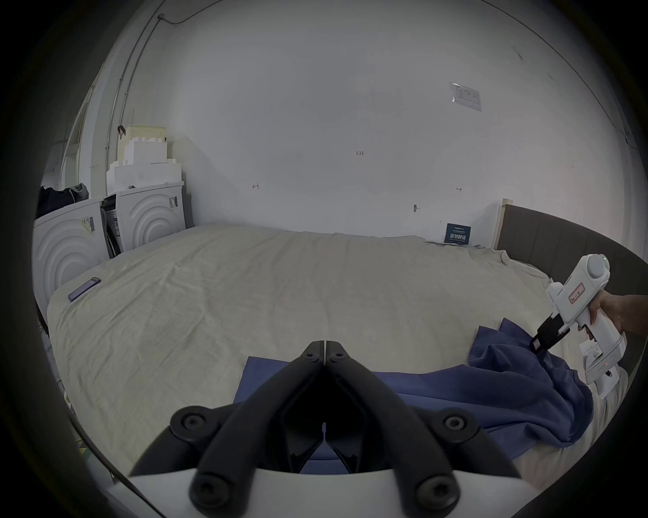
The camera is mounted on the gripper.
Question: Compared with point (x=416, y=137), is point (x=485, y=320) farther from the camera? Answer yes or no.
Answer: No

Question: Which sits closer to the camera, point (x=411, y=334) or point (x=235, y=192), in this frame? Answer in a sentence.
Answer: Point (x=411, y=334) is closest.

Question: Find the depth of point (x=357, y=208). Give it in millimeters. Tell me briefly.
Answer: Roughly 1064 mm.

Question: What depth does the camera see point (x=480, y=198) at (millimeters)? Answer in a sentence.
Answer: I'd estimate 880 mm.

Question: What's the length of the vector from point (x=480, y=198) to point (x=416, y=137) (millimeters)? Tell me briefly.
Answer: Somewhere around 537 mm.

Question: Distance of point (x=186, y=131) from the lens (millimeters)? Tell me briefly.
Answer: About 1040 mm.

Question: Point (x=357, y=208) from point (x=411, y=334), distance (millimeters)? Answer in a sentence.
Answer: My estimate is 857 mm.

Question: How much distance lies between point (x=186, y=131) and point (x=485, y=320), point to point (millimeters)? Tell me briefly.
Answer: Roughly 2036 mm in a straight line.

